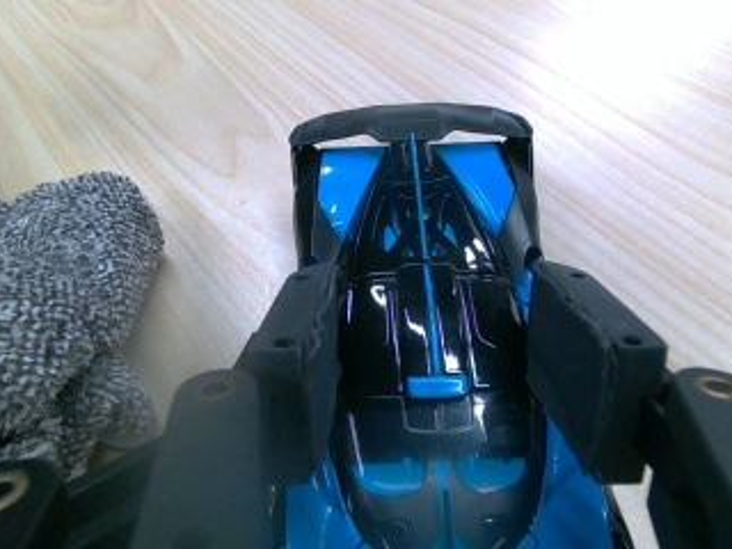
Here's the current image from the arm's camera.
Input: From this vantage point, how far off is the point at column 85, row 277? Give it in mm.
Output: 119 mm
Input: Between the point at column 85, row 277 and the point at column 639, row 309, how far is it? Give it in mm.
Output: 145 mm
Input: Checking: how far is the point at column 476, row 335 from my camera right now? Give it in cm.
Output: 8.9 cm
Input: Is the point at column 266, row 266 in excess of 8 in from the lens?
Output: no
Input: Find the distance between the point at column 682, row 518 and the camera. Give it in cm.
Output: 5.9 cm
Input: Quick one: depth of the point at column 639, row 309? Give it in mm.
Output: 138 mm
